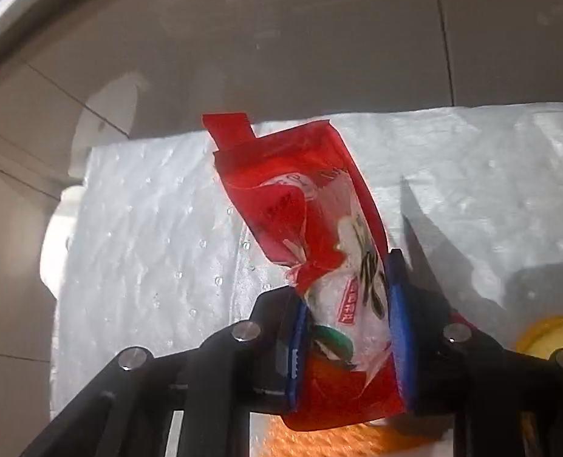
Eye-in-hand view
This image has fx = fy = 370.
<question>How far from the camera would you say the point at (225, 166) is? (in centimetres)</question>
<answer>11.3</answer>
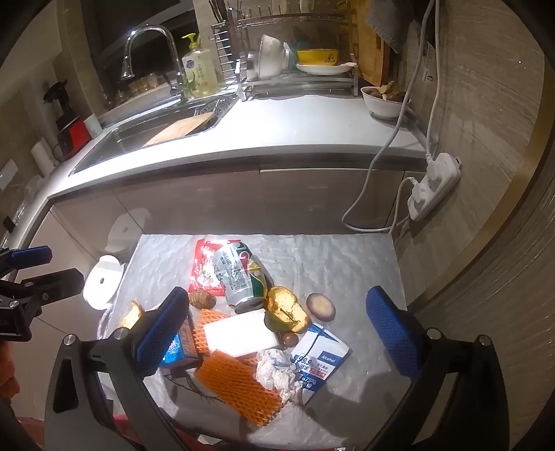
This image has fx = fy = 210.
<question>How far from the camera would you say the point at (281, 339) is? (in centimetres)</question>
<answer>28.1</answer>
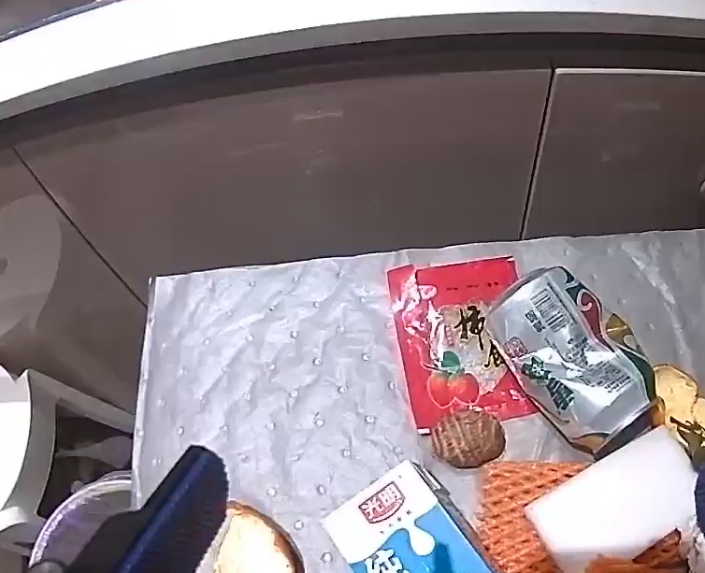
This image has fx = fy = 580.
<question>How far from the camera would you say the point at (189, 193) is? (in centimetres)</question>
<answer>49.9</answer>
